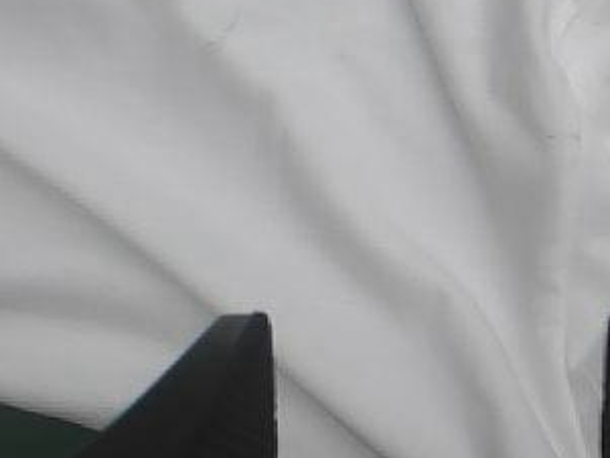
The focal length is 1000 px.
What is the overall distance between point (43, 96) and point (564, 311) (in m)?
0.211

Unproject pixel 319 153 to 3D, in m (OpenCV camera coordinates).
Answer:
(0.005, -0.027, 0.357)

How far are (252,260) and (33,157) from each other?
0.318ft

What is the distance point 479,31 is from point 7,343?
8.12 inches

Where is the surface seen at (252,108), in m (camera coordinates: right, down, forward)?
(-0.019, -0.044, 0.367)

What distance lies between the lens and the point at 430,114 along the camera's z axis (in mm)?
346

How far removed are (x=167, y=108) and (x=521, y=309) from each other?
15.0 cm

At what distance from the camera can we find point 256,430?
11.4cm

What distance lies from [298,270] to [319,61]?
2.96 inches

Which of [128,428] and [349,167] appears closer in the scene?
[128,428]

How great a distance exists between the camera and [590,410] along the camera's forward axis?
32.2cm

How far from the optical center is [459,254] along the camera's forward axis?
0.339m

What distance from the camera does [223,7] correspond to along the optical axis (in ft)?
1.227

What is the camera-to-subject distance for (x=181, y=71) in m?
0.377

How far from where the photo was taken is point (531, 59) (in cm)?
33.5

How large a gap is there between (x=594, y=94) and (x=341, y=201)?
95 mm

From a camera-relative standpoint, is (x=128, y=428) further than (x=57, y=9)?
No

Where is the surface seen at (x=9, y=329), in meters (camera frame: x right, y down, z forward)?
(-0.107, 0.036, 0.390)

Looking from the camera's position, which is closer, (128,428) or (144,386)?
(128,428)

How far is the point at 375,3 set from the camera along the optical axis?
1.166ft

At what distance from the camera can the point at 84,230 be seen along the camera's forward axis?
1.260 feet
